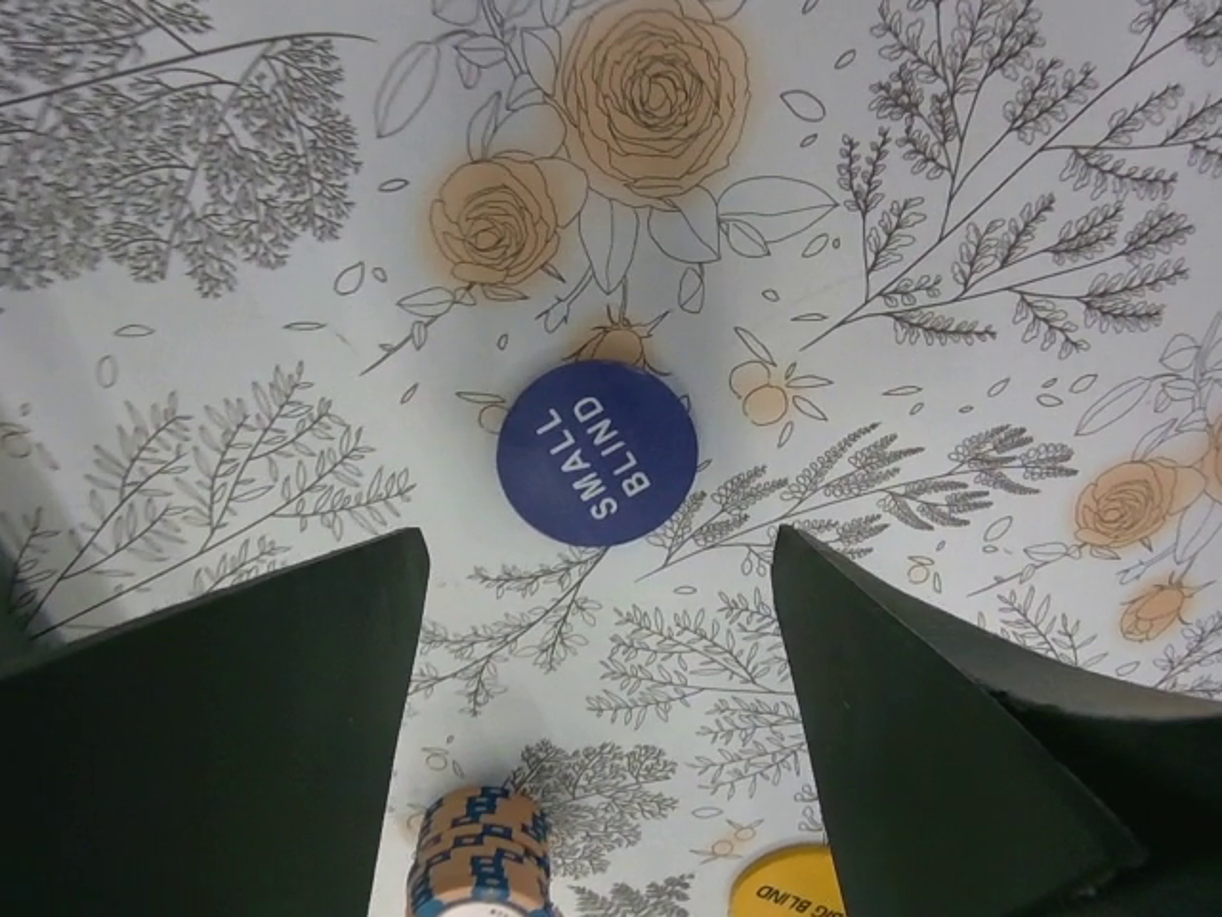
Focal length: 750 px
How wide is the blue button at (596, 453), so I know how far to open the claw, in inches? roughly 1.9 in
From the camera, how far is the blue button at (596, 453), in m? roughly 0.178 m
